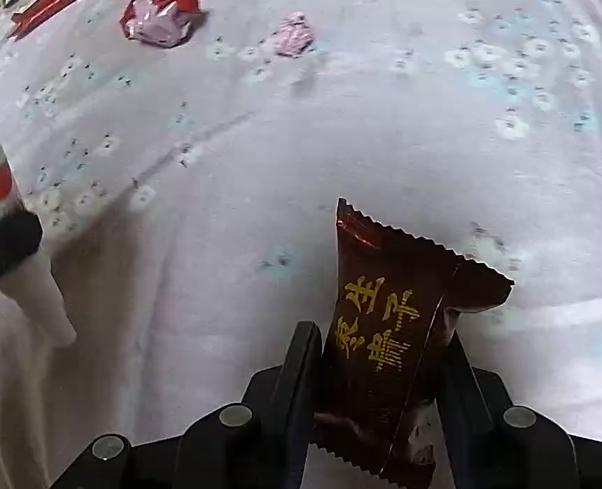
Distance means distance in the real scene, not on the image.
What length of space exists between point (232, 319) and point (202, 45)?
230mm

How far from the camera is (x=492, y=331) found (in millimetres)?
179

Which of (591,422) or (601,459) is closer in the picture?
(601,459)

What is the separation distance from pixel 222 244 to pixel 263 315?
0.157 ft

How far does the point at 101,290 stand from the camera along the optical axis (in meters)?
0.236

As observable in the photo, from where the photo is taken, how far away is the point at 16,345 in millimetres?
233

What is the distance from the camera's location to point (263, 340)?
0.667ft

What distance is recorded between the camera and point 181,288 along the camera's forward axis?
0.225m

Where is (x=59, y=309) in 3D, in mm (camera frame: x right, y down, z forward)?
(-110, 30, 171)

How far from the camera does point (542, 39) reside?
252 mm

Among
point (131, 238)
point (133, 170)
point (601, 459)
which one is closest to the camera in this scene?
point (601, 459)

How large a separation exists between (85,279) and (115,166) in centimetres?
8.4

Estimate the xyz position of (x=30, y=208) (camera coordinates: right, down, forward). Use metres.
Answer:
(-0.212, -0.024, 0.285)

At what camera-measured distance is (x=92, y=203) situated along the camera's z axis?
0.269m

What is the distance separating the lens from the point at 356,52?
278mm

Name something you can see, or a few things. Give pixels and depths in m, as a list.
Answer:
- dark brown foil snack wrapper (395,343): 0.099 m

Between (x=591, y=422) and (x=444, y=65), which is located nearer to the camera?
(x=591, y=422)

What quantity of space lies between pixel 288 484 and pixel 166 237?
0.626 ft
